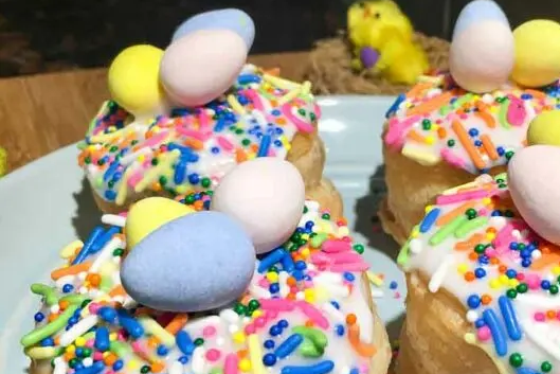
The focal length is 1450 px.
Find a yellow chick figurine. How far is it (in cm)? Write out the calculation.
Pixel: (385, 41)
Opposite edges: (356, 2), (415, 81)
Apparent size = sqrt((415 - 356)^2 + (81 - 2)^2) = 99 px
True size: about 3.0 cm
Depth = focal length * true size / apparent size = 1450 * 3.0 / 99 = 43.9 cm
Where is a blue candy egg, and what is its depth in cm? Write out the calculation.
Pixel: (191, 264)
Opposite edges: (122, 281), (253, 249)
Apparent size = sqrt((253 - 122)^2 + (281 - 249)^2) = 135 px
True size: about 2.3 cm
Depth = focal length * true size / apparent size = 1450 * 2.3 / 135 = 24.7 cm
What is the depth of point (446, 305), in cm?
28.1
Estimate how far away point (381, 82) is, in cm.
44.3
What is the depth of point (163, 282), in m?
0.249
